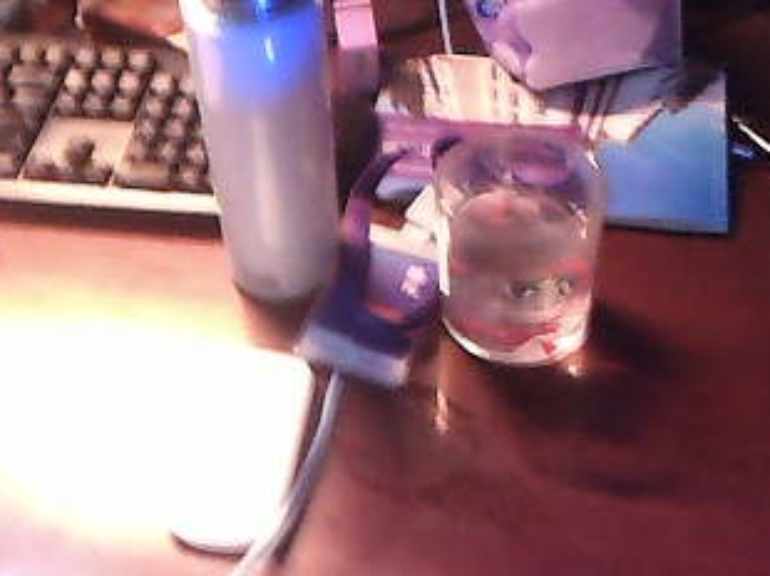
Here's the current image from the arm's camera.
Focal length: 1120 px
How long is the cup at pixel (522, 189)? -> about 115 mm
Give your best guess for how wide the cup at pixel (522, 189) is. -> about 72 mm
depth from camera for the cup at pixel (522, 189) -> about 527 mm
